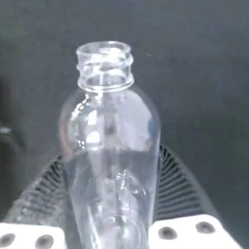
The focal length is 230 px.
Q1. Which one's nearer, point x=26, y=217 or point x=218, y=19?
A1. Point x=26, y=217.

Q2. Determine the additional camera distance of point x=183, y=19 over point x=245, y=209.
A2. 2.9 cm.

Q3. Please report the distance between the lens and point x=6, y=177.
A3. 18.5 cm.

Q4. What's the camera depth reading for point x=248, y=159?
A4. 19.6 cm.

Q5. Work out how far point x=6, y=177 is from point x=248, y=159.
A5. 19.5 cm.

